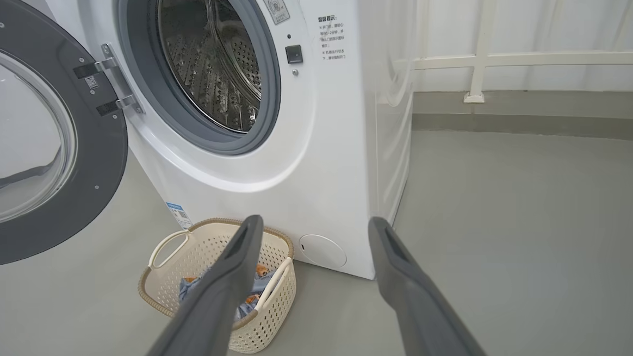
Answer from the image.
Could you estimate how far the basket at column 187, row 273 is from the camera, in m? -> 0.592 meters.
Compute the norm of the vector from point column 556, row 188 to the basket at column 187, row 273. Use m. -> 0.940 meters.
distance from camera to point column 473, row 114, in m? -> 0.979 meters.
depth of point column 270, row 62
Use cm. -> 37.1 centimeters.
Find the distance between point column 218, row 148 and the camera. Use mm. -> 525 millimeters.
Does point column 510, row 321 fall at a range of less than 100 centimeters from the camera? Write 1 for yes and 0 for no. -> 1
